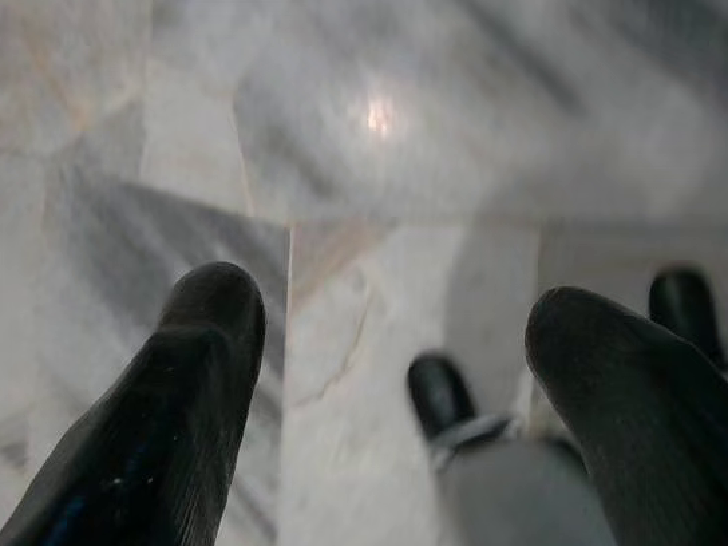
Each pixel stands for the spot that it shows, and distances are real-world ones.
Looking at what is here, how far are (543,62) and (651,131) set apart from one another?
0.147 meters

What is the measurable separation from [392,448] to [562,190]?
0.360 m

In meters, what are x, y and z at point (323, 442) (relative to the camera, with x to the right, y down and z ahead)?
(-0.048, 0.200, 0.641)

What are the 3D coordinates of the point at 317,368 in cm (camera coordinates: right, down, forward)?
(-5.5, 11.3, 64.4)

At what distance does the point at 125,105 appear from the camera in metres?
0.676

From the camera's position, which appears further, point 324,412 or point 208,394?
point 324,412

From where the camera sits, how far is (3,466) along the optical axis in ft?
2.192

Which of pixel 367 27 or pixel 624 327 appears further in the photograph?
pixel 367 27

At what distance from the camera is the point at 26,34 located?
0.694 metres

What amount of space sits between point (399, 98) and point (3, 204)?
50.5cm

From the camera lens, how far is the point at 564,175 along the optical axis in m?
0.634

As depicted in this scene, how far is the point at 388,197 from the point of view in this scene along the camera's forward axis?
64.5 centimetres

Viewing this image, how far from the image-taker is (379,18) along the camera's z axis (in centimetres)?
65.2

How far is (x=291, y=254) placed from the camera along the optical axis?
2.136 ft

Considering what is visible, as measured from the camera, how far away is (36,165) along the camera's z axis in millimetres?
683

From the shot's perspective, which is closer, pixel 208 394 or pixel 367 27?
pixel 208 394

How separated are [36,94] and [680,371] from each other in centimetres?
80.0

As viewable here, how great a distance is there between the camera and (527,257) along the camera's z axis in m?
0.635

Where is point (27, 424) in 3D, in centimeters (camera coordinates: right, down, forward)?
(-41.1, 18.6, 66.8)

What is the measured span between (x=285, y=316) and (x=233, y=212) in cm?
14.0

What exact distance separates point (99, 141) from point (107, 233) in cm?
11.5
